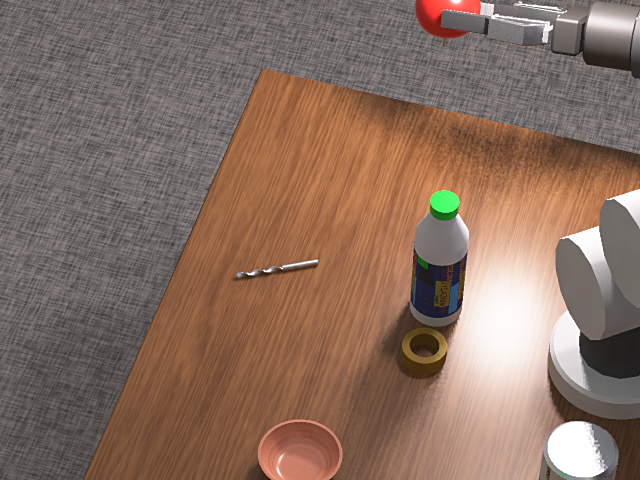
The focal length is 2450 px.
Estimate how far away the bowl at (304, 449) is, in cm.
250.9
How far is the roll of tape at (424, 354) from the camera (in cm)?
272.2
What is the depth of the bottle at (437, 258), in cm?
263.5
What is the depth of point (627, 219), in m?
2.298
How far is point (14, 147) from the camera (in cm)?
361.7
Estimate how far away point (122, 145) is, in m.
3.623
